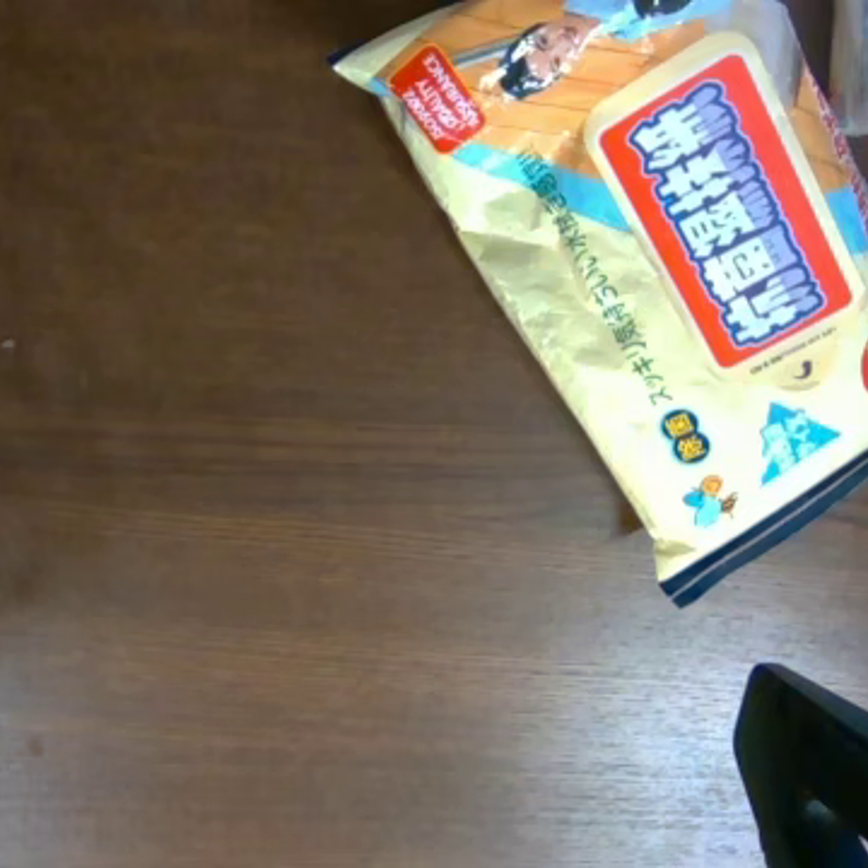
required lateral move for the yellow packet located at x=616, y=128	Right
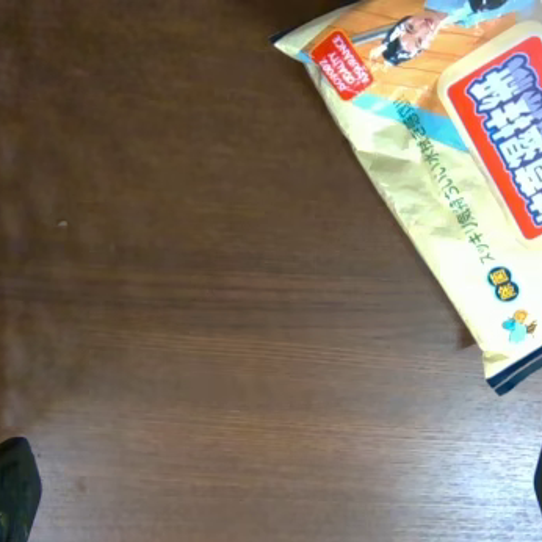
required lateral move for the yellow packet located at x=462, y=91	Right
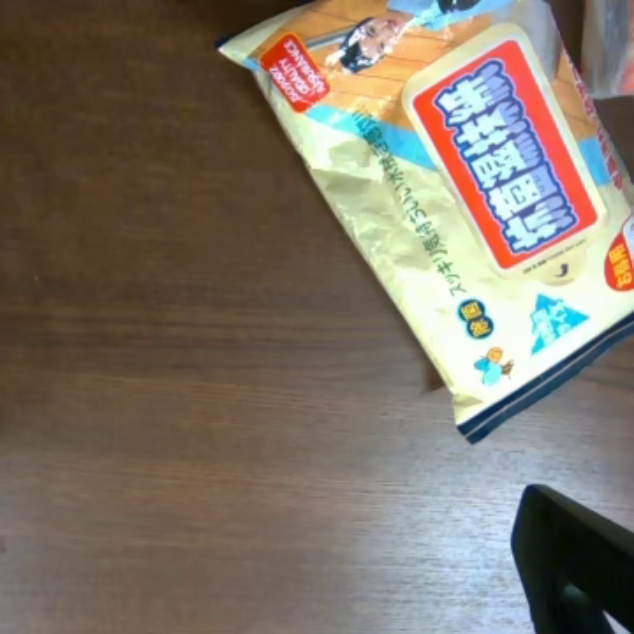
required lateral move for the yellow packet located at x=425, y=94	Right
